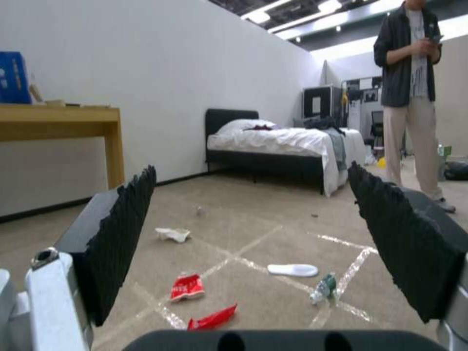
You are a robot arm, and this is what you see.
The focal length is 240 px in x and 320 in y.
> Before I go further, how long is the red snack wrapper located at (x=187, y=286) in centimetres?
Roughly 15.1 centimetres
